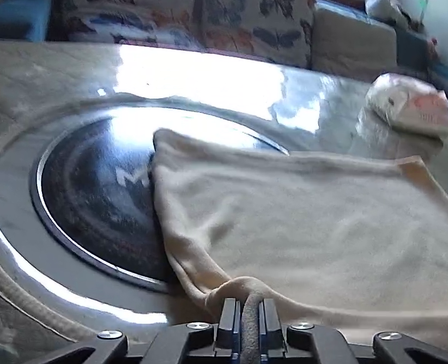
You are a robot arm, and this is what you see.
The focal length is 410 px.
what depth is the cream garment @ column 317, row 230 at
28.6cm

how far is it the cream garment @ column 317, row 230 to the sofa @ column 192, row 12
170.3cm

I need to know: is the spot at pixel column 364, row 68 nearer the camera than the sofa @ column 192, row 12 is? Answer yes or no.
No

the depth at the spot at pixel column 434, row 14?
252.9cm

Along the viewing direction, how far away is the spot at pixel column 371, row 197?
34.0cm

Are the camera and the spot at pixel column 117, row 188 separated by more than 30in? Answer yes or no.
No

